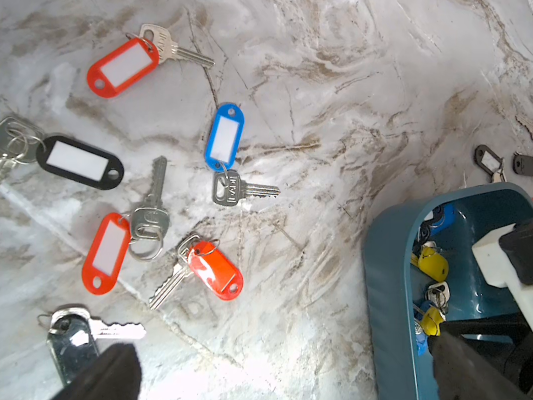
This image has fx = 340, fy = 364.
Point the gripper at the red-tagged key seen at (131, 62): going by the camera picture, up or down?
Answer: up
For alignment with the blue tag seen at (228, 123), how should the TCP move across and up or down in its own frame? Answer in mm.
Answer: 44 mm to the left, 3 mm up
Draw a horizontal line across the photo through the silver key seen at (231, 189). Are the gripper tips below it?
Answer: yes
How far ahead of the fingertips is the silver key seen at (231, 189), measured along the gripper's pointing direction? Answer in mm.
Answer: around 153 mm
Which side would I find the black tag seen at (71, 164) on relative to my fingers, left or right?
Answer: left
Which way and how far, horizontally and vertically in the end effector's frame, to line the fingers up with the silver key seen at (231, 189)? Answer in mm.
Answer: 42 mm to the left, 38 mm down
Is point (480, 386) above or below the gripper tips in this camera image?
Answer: below
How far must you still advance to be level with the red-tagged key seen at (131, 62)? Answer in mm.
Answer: around 165 mm
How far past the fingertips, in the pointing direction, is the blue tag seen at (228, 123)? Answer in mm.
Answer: around 173 mm
